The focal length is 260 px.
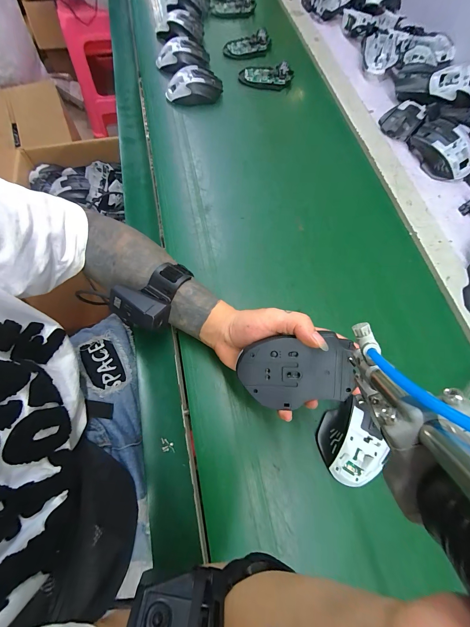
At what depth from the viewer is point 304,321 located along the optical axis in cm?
23.6

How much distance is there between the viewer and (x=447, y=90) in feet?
1.660

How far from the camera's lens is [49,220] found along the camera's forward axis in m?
0.258

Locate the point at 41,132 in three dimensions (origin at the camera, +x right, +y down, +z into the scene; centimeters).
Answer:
(-80.8, -75.0, 100.9)

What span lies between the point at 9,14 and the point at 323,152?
1407 mm

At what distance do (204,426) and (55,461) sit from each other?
0.167 m

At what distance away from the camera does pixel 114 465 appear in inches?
15.08

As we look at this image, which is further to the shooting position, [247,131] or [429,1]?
[429,1]

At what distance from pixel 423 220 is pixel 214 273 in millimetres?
368

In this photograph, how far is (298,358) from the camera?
0.815 ft

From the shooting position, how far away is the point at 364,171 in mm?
491

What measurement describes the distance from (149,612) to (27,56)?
1.720 metres

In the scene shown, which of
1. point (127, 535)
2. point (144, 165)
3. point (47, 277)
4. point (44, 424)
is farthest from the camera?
point (144, 165)

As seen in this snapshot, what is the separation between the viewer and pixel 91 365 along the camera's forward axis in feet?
1.427

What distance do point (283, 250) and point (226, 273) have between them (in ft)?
0.338

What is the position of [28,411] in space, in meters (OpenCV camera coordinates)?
(-0.203, 0.095, 0.242)

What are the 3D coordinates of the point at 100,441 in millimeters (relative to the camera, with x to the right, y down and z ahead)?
(-215, 201, 398)

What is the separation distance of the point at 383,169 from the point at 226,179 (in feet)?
0.960

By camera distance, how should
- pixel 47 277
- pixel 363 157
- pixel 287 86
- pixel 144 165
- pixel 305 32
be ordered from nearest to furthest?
pixel 47 277, pixel 144 165, pixel 363 157, pixel 287 86, pixel 305 32

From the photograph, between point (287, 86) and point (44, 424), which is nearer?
point (44, 424)

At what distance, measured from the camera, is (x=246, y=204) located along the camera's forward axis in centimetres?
44.1

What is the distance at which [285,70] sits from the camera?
55.4 cm
